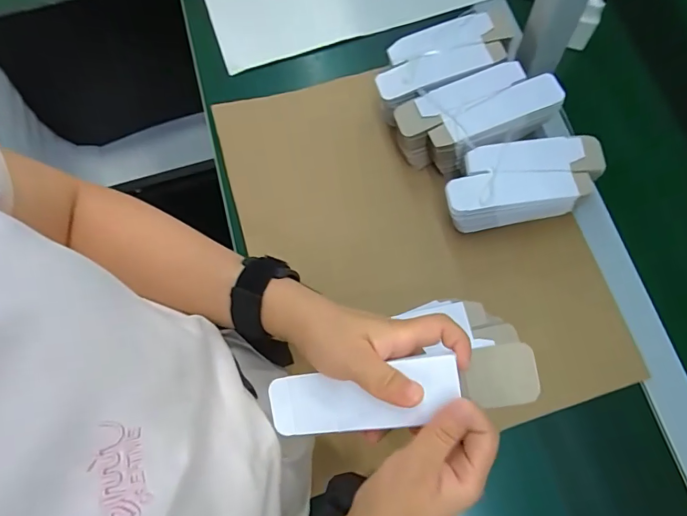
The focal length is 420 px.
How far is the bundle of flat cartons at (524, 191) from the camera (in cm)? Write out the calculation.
Edge pixels: (445, 196), (605, 164)
True size: about 18.6 cm
Size in the image = sqrt((605 - 445)^2 + (196 - 164)^2) = 163 px
Depth = focal length * true size / size in the image = 420 * 18.6 / 163 = 47.9 cm
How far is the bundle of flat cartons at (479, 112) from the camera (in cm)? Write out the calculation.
Edge pixels: (400, 151), (561, 86)
True size: about 20.5 cm
Size in the image = sqrt((561 - 400)^2 + (151 - 86)^2) = 174 px
Depth = focal length * true size / size in the image = 420 * 20.5 / 174 = 49.5 cm
